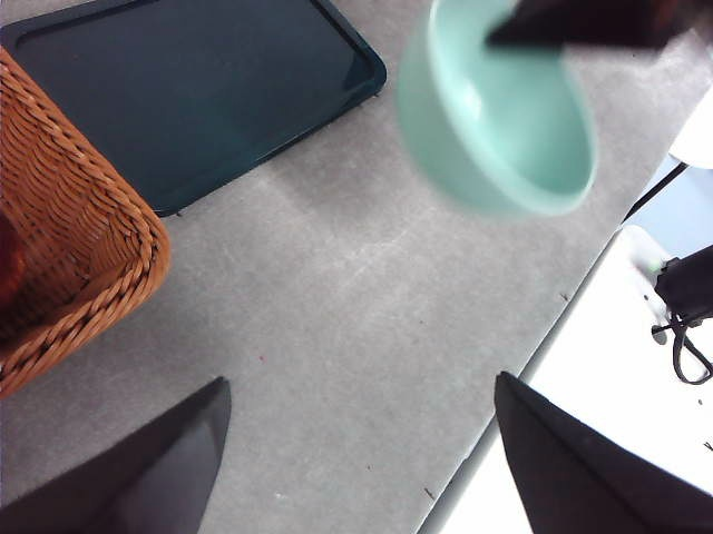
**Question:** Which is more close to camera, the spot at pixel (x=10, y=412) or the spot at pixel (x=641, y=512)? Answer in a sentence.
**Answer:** It's the spot at pixel (x=641, y=512).

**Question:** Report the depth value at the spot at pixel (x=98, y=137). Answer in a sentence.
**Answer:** The spot at pixel (x=98, y=137) sits about 329 millimetres away.

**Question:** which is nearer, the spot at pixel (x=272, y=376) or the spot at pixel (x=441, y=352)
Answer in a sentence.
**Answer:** I'd say the spot at pixel (x=272, y=376).

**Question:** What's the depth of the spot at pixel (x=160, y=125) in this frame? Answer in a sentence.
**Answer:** The spot at pixel (x=160, y=125) sits about 351 millimetres away.

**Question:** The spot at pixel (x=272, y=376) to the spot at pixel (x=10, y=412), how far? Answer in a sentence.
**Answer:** That's roughly 137 millimetres.

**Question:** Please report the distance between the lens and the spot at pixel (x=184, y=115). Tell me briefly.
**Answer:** Somewhere near 361 millimetres.

